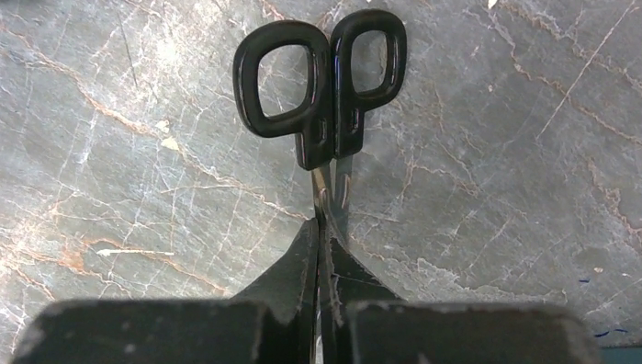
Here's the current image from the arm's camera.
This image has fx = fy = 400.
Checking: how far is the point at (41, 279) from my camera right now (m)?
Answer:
0.178
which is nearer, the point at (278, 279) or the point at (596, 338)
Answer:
point at (278, 279)
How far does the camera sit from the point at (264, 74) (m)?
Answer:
0.144
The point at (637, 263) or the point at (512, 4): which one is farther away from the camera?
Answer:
point at (637, 263)
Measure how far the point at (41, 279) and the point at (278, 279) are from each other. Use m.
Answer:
0.149
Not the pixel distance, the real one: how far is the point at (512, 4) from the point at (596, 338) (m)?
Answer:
0.153
